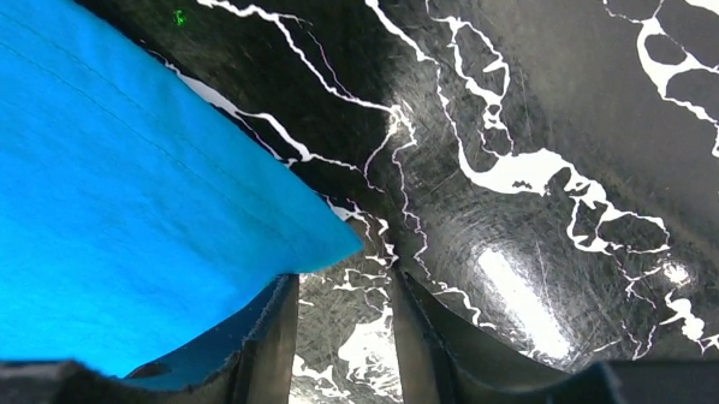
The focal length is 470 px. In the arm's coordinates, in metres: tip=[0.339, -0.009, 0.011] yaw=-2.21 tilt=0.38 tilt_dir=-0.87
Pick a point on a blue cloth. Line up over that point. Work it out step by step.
Blue cloth: pixel (125, 219)
Where the gripper would land: (341, 274)
Offset right in the picture ≈ -0.063 m
Offset up in the picture ≈ 0.026 m
Picture right, in the arm's axes = (cos(yaw), sin(yaw)) = (cos(-2.21), sin(-2.21)) = (-0.597, -0.803)
Picture up, in the arm's axes = (-sin(yaw), cos(yaw)) = (0.803, -0.597)
Move = offset right · picture right + offset up · picture up = -0.063 · (-0.597, -0.803) + 0.026 · (0.803, -0.597) = (0.058, 0.035) m
New position = tip + move = (0.339, -0.009) + (0.058, 0.035) = (0.397, 0.026) m
Length of the move = √(0.058² + 0.035²) = 0.068 m
Lined up already (within 0.02 m)? 0.068 ≥ 0.02, so no
